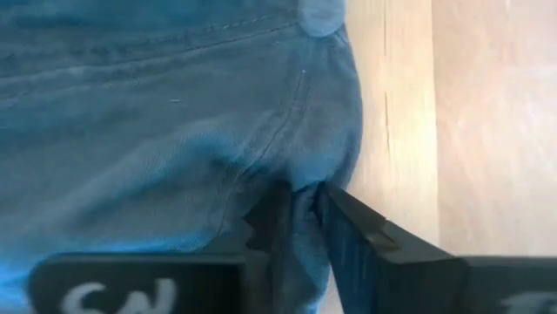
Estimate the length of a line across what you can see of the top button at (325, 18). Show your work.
Actual size ≈ 1.6 cm
Endpoints: (299, 18), (345, 18)
Size in pixels = 345 - 299 = 46 px
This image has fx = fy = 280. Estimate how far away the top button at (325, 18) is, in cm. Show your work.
Distance from the camera = focal length * actual size / size in pixels = 280 * 1.6 / 46 = 9.7 cm
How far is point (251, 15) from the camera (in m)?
0.102
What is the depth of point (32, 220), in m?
0.100
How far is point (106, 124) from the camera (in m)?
0.103
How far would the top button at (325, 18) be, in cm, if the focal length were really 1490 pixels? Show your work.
Distance from the camera = focal length * actual size / size in pixels = 1490 * 1.6 / 46 = 51.8 cm
